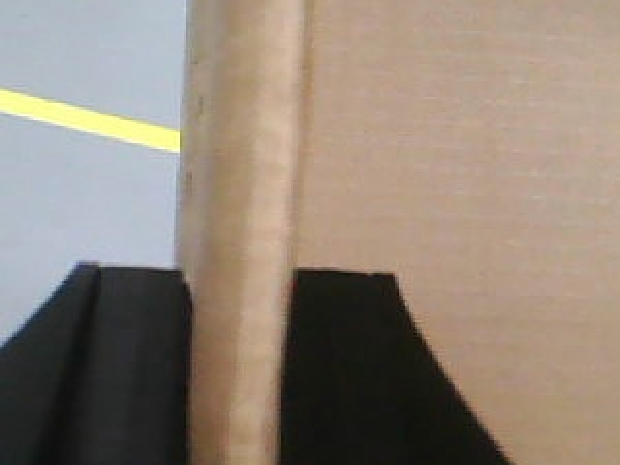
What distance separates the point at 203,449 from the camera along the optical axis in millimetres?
88

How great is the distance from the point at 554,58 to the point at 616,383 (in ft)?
0.328

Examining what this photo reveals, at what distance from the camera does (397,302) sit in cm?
10.6

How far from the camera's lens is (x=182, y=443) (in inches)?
3.54

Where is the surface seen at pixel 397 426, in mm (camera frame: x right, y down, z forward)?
(7, 16, 88)

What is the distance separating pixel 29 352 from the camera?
3.68 inches

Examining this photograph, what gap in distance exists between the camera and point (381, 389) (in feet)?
0.303

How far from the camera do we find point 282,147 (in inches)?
3.44

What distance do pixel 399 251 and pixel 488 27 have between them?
0.251 ft

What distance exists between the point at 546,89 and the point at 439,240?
0.192 ft

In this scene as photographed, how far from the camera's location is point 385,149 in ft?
1.053

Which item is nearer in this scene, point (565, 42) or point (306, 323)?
point (306, 323)

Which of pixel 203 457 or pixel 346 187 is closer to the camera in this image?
pixel 203 457

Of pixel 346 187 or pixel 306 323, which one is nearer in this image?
pixel 306 323

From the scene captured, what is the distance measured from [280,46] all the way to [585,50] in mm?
258

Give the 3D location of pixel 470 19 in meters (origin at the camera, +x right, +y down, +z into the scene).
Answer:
(0.049, -0.066, 0.316)

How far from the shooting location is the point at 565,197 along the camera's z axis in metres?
0.325
